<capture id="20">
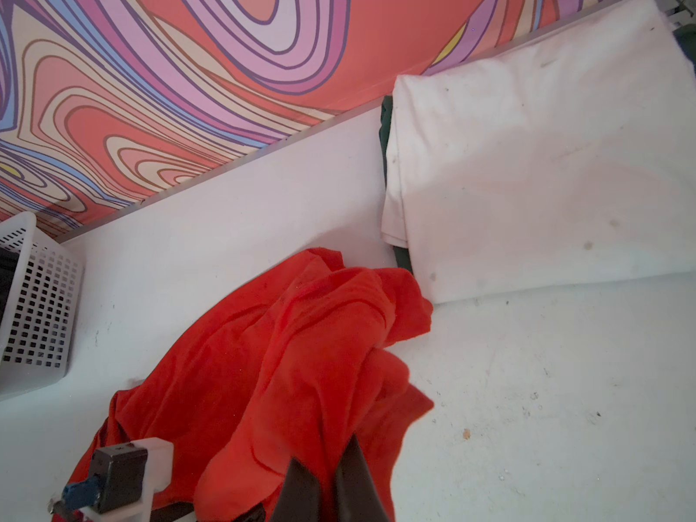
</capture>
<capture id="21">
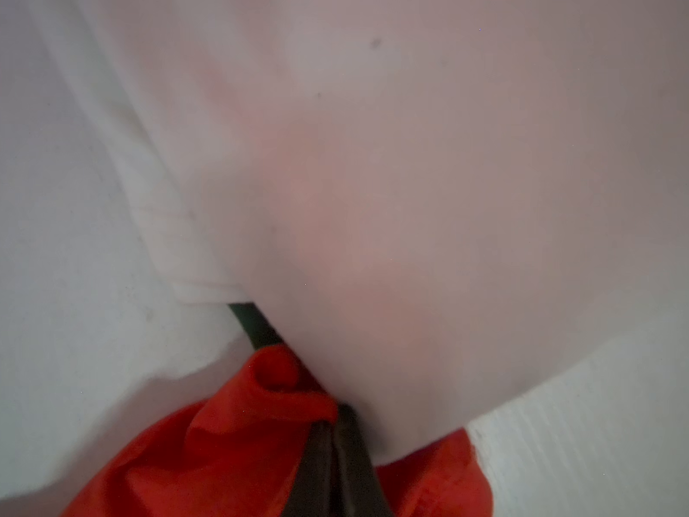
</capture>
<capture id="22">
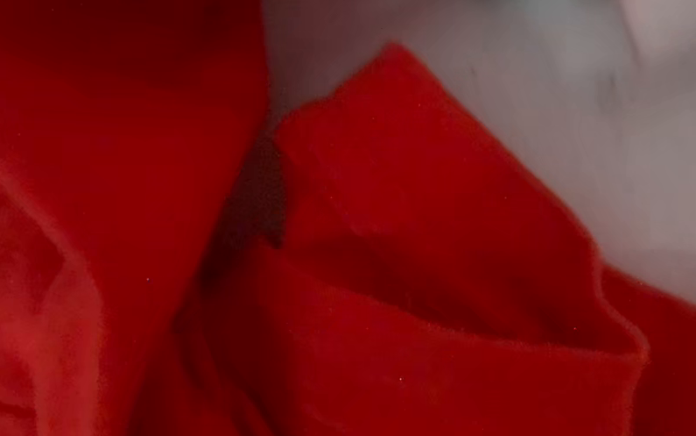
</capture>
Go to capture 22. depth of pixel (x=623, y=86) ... 4.2 in
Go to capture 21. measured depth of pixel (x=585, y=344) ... 4.3 in
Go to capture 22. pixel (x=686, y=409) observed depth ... 3.7 in
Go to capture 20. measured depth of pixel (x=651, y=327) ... 10.2 in
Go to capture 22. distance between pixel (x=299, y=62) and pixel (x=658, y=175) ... 2.9 in
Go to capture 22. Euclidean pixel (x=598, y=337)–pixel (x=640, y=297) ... 0.5 in
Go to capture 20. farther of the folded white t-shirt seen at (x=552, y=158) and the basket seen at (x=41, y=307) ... the basket
